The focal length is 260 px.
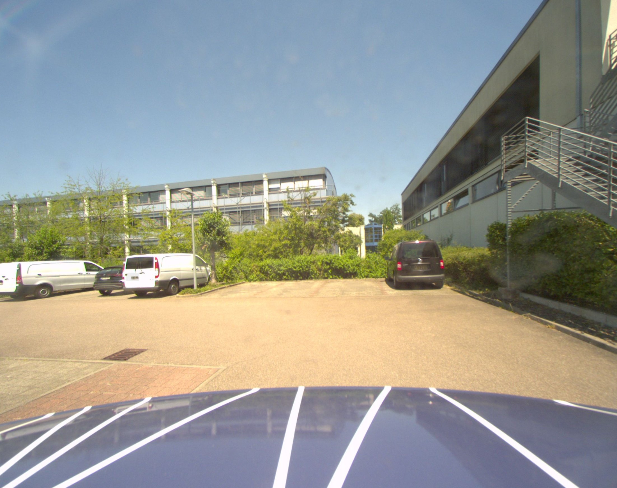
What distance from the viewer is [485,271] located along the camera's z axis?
8345mm

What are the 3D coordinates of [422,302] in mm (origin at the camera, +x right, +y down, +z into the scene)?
(3596, 1852, 8096)

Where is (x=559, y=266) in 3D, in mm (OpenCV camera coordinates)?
(4754, 447, 4970)

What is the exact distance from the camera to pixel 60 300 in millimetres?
11928

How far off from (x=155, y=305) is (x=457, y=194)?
58.0 feet

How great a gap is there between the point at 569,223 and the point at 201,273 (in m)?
13.7

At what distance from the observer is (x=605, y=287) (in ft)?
13.5

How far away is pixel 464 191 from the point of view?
50.5 feet

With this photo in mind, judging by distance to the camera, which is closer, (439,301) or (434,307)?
(434,307)

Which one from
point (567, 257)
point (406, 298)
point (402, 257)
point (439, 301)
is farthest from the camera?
point (402, 257)

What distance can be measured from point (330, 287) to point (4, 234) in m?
32.6

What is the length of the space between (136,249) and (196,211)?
7.22 meters

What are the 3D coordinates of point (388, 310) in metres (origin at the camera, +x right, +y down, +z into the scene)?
(2.24, 1.89, 7.21)

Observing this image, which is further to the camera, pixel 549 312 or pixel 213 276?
pixel 213 276

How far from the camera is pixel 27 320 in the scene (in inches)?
313

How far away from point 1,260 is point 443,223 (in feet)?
135

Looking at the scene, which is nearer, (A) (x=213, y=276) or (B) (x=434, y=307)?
(B) (x=434, y=307)

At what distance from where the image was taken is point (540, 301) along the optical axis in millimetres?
6485

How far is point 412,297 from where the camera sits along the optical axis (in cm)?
880

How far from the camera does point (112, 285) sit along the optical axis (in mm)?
11623

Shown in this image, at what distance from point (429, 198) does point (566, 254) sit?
797 inches

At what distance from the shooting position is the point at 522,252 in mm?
6000

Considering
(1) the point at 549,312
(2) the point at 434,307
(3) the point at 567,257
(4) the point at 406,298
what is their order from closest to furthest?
(3) the point at 567,257 < (1) the point at 549,312 < (2) the point at 434,307 < (4) the point at 406,298
